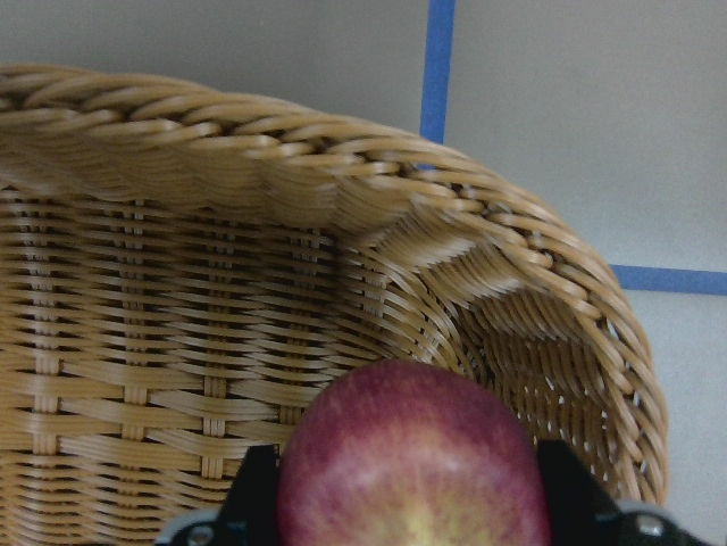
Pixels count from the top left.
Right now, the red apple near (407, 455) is 1.8 inches from the gripper tips.
